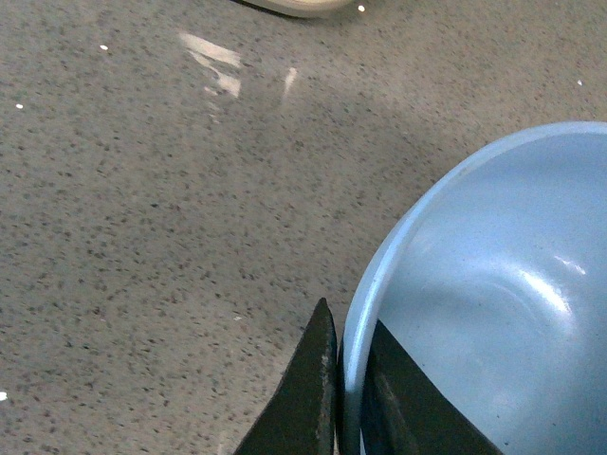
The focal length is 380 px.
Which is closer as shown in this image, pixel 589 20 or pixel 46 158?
pixel 46 158

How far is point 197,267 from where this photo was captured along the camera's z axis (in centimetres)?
18.9

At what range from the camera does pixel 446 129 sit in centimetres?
24.0

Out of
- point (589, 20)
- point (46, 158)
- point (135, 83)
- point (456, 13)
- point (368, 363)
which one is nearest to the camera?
point (368, 363)

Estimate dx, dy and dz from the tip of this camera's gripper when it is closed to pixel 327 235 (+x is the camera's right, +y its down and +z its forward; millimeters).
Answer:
(4, -20, 104)

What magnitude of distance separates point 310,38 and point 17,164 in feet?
0.599

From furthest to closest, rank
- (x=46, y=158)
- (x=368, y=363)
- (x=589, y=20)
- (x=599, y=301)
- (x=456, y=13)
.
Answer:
(x=589, y=20) > (x=456, y=13) > (x=46, y=158) > (x=599, y=301) > (x=368, y=363)

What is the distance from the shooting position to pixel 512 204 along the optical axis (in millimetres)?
129

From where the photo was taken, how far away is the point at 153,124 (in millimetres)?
206

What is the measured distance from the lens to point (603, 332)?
0.138 m

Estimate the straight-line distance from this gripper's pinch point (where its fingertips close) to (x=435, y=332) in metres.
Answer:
0.054

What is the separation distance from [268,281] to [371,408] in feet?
0.395

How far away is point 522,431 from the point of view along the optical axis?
13.6 centimetres

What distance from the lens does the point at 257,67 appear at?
0.752ft

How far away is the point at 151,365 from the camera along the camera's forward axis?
0.173 meters

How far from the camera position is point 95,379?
0.548ft

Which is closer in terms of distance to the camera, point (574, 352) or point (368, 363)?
point (368, 363)

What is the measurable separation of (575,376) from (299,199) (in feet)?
0.472

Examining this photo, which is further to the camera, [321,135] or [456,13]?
[456,13]

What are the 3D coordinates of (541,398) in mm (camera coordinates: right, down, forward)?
(89, 62, 140)

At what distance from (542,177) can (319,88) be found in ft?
0.491

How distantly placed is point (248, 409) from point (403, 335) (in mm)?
88

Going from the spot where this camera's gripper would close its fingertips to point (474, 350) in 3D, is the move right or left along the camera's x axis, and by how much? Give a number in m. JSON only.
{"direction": "right", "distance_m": 0.055}

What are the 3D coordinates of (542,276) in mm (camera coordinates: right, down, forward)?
(90, 16, 142)

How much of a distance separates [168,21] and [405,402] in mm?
248

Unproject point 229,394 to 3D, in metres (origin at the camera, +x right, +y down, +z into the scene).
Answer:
(-0.034, 0.075, 0.175)

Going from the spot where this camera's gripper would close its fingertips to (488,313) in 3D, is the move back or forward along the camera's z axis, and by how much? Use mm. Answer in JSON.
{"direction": "forward", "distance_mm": 40}
